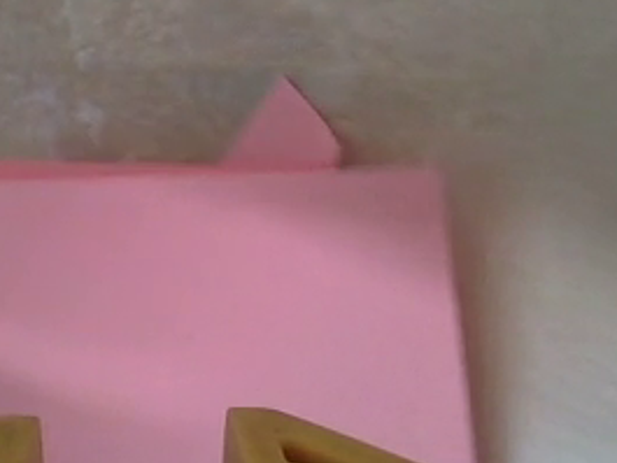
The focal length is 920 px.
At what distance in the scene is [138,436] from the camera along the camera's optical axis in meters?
0.15

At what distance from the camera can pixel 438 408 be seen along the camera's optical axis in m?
0.13

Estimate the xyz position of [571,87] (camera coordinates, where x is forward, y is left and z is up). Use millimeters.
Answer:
(117, -31, 18)

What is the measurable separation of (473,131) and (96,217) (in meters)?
0.06

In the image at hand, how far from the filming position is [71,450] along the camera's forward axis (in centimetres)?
15.9

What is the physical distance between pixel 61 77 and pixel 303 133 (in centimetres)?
4.7

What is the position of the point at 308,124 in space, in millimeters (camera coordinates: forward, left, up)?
(133, 0, 15)

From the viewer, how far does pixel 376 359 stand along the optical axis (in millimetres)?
135

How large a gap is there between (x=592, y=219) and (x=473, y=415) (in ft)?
0.10

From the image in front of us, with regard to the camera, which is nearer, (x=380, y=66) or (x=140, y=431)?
(x=380, y=66)

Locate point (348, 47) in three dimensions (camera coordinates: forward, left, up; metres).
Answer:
(0.128, -0.005, 0.026)

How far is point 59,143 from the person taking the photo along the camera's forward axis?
0.16 metres

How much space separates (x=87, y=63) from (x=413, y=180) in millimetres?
59

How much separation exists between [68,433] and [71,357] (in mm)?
15

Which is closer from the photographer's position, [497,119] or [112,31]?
[497,119]

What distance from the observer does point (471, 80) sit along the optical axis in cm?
12.2

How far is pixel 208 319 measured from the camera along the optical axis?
0.14 m

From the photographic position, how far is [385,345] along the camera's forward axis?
134mm

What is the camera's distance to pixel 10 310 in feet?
0.52

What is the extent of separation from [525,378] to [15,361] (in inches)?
3.33

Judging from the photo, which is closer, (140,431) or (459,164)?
(459,164)
